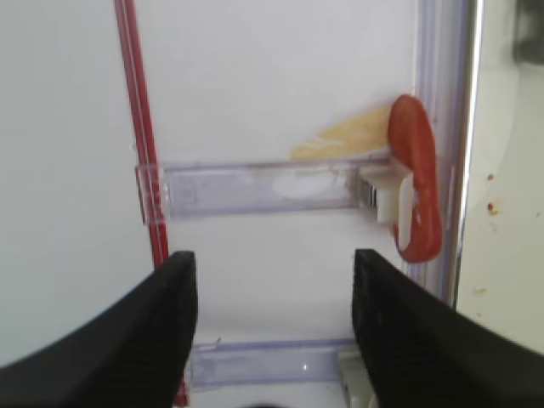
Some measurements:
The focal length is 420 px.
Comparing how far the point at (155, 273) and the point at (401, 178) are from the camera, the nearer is the point at (155, 273).
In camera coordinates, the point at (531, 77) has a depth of 24 centimeters.
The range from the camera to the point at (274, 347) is 30 centimeters.
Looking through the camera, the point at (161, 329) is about 9 centimeters away.
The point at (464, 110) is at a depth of 25 centimeters.
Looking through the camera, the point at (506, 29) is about 23 centimeters away.
